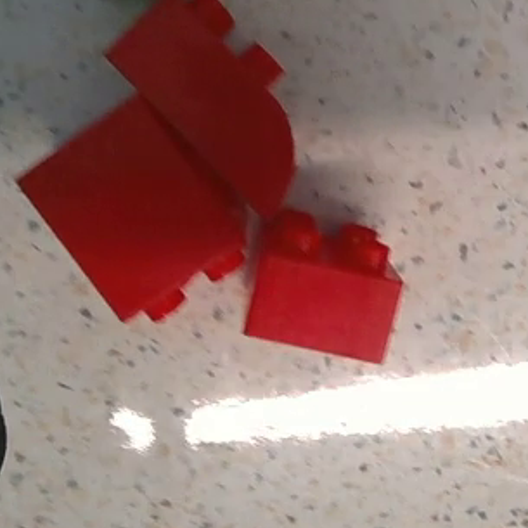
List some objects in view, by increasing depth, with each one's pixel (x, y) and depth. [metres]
1. red toy block: [125, 196], 0.139 m
2. red toy block: [338, 295], 0.144 m

